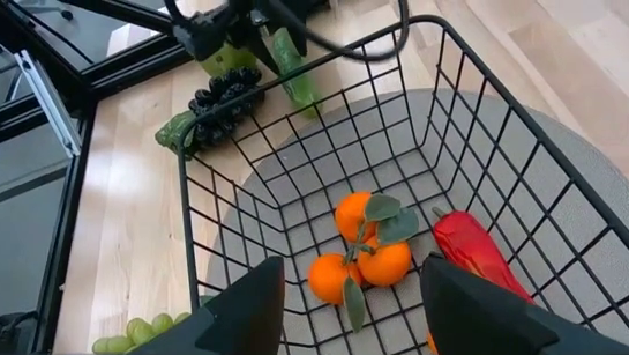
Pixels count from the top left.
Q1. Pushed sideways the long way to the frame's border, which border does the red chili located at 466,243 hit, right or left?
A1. left

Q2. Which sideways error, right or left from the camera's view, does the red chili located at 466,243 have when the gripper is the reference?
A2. right

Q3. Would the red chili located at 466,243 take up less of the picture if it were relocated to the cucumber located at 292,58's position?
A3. yes

